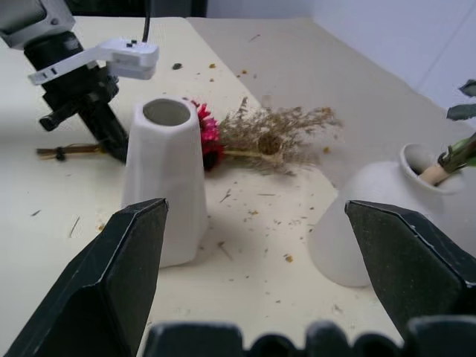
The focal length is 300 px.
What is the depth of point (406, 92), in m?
0.637
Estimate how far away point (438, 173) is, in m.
0.203
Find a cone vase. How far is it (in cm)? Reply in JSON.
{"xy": [163, 179], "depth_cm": 19.5}
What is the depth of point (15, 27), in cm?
24.2
